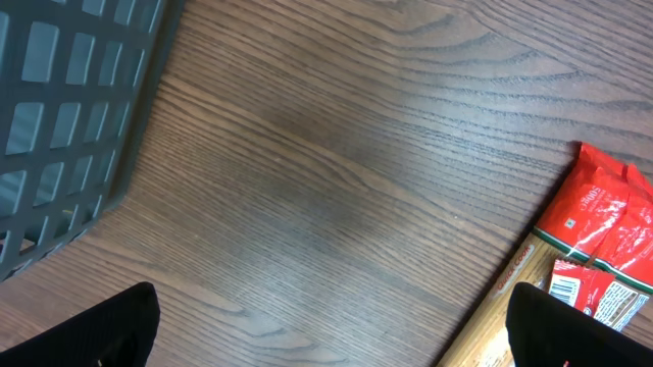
the spot at (189, 163) depth estimate (centimeters): 28
the spot at (550, 343) camera depth (centimeters): 7
the spot at (536, 205) to the spot at (390, 270) straight line (centimeters): 12
the spot at (390, 270) distance from lens (centimeters): 27
3D distance between the spot at (550, 343) and the spot at (135, 139) (centimeters): 29
the spot at (331, 153) camera distance (centimeters): 26
the spot at (536, 205) z distance from camera (centimeters): 25
the spot at (135, 139) depth (centimeters): 27
